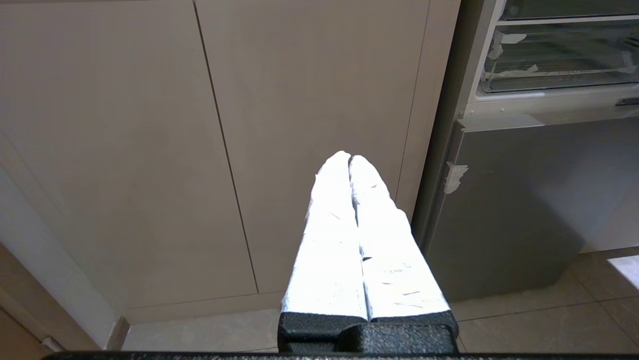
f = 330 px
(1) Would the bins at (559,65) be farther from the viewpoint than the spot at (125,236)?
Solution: no
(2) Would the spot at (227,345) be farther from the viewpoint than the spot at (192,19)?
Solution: yes
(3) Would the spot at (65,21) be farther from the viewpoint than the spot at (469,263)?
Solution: no
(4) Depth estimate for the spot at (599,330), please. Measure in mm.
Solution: Close to 1108 millimetres.
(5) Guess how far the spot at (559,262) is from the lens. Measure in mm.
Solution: Looks like 1103 millimetres.
